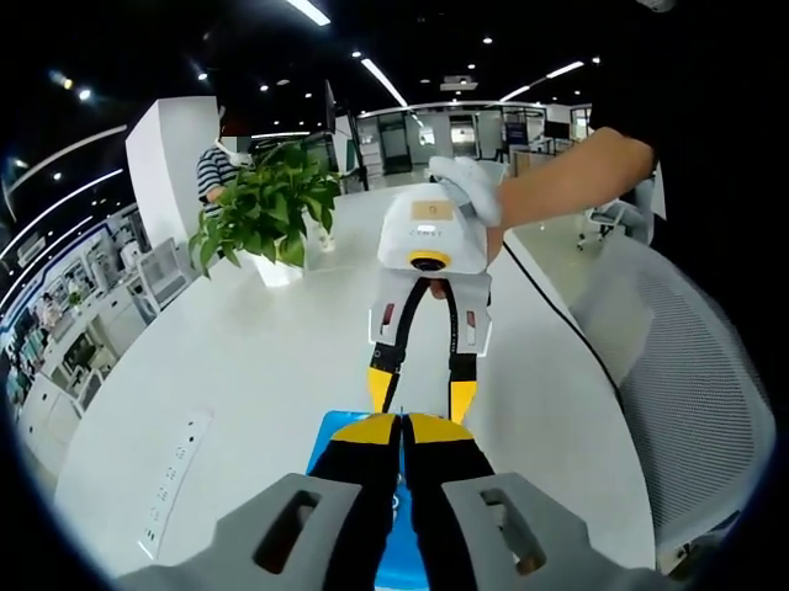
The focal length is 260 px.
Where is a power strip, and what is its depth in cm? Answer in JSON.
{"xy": [195, 425], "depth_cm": 27.8}
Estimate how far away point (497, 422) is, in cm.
25.3
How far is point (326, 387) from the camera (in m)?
0.34
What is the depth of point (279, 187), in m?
0.45
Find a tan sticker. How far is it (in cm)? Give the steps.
Pixel: (423, 209)
Opposite edges: (412, 210), (453, 210)
Apparent size = 453 - 412 = 41 px
Physical size ≈ 2.4 cm
Distance = focal length × physical size / apparent size = 260 × 2.4 / 41 = 15.2 cm
